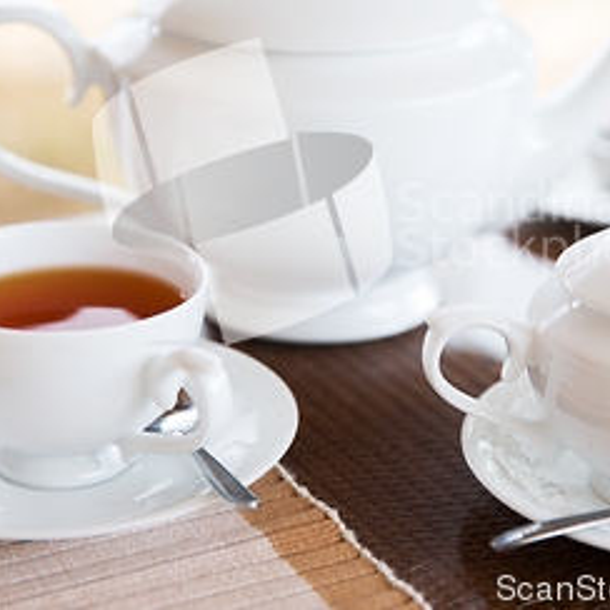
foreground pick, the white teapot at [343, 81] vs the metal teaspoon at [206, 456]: the metal teaspoon
